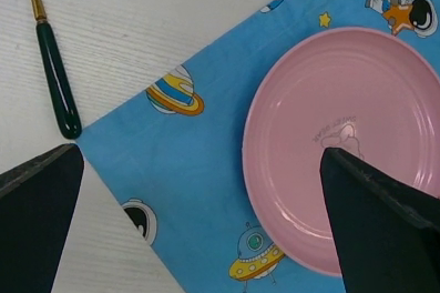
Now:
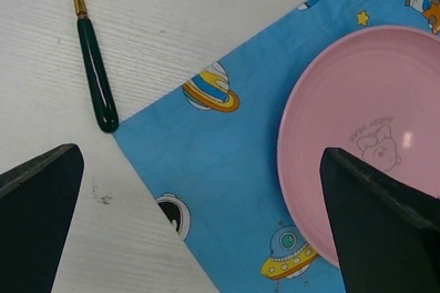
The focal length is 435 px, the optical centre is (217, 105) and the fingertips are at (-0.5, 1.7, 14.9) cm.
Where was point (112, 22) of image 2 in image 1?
[73, 27]
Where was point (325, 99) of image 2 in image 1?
[289, 100]
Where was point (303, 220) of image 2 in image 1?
[269, 221]
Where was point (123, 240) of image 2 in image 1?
[89, 247]
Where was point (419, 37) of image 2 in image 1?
[379, 38]
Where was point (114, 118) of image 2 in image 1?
[77, 125]
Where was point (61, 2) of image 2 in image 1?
[19, 7]
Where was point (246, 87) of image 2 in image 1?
[211, 90]
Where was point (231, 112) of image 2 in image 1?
[195, 115]
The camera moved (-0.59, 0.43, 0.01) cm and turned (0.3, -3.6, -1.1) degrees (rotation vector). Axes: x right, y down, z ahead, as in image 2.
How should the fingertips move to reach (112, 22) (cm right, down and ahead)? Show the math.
Same point in image 1: (73, 27)
Lens distortion: small
Without the rotation = (73, 27) rotated by (-0.3, 3.6, 1.1) degrees = (104, 28)
Shift in x = 104 - 112 = -8 px, too small to triangulate
Depth by eye ≈ 31.8 cm
Right of the camera = (x - centre x) · depth / focal length = (112 - 217) · 31.8 / 435 = -7.7 cm
Down from the camera = (y - centre y) · depth / focal length = (22 - 105) · 31.8 / 435 = -6.1 cm
Offset = (right, down, depth) - fingertips = (-7.7, -6.1, 31.8) - (-0.5, 1.7, 14.9) = (-7.2, -7.8, 16.9) cm
Would the fingertips close on that exact spot? no
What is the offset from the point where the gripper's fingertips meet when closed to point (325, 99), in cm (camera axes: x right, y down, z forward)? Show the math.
Same point in image 1: (289, 100)
Lens distortion: small
Without the rotation = (289, 100) rotated by (-0.3, 3.6, 1.1) degrees = (317, 104)
Shift in x = 317 - 325 = -8 px, too small to triangulate
Depth by eye ≈ 34.3 cm
Right of the camera = (x - centre x) · depth / focal length = (325 - 217) · 34.3 / 435 = 8.5 cm
Down from the camera = (y - centre y) · depth / focal length = (99 - 105) · 34.3 / 435 = -0.5 cm
Offset = (right, down, depth) - fingertips = (8.5, -0.5, 34.3) - (-0.5, 1.7, 14.9) = (9.0, -2.2, 19.4) cm
Would the fingertips close on that exact spot? no
